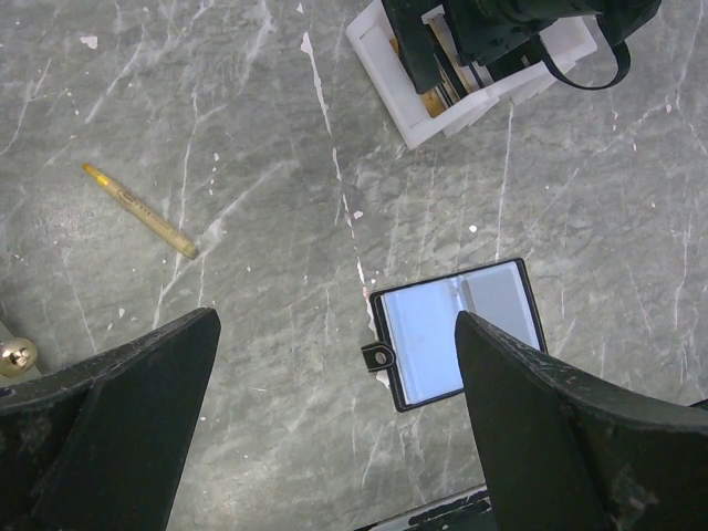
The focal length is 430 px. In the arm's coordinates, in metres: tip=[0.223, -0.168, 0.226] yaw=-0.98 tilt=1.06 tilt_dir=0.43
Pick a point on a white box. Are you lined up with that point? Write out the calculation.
White box: pixel (569, 41)
Where the gripper would land, going straight down: (287, 335)
Gap right in the picture: about 0.227 m
Gap up in the picture: about 0.251 m
Picture right, in the arm's axes = (cos(yaw), sin(yaw)) = (cos(-0.98), sin(-0.98)) = (0.557, -0.830)
Picture up, in the arm's axes = (-sin(yaw), cos(yaw)) = (0.830, 0.557)
Move = gap right * picture right + gap up * picture up = 0.227 * (0.557, -0.830) + 0.251 * (0.830, 0.557) = (0.335, -0.049) m
Goal = tip + move = (0.223, -0.168) + (0.335, -0.049) = (0.558, -0.217) m
Length of the move = sqrt(0.335^2 + (-0.049)^2) = 0.339 m
Lined up (within 0.02 m)? 0.339 >= 0.02, so no
